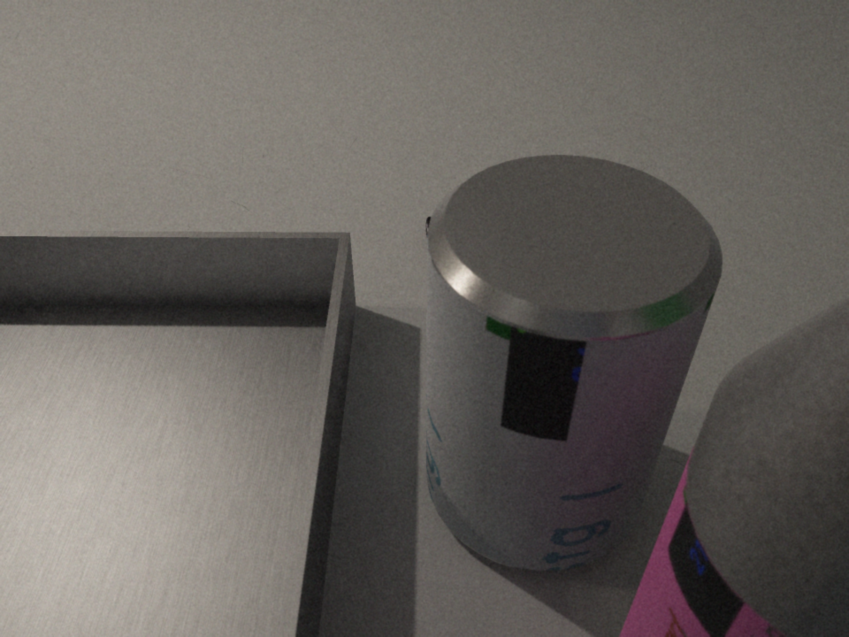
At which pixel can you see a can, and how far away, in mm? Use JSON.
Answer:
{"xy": [557, 351], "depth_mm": 172}

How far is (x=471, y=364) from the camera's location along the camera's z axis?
0.620ft

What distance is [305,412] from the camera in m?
0.285

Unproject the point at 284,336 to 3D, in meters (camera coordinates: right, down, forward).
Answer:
(-0.058, 0.007, 0.315)

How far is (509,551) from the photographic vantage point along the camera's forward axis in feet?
0.763

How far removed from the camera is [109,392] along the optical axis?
0.293 m

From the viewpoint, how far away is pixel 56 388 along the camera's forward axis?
294mm

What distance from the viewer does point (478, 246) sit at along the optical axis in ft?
0.607

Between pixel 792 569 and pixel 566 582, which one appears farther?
pixel 566 582

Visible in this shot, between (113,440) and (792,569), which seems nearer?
(792,569)

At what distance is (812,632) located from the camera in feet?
0.388

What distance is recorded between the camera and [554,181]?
206 millimetres

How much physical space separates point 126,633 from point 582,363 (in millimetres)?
157

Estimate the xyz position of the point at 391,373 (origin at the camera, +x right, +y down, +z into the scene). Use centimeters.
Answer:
(-1.3, 2.2, 30.4)

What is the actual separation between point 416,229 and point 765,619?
0.273 m

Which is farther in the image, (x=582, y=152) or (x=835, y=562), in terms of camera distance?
(x=582, y=152)

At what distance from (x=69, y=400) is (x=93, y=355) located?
0.94 inches

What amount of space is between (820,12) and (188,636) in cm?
60.3
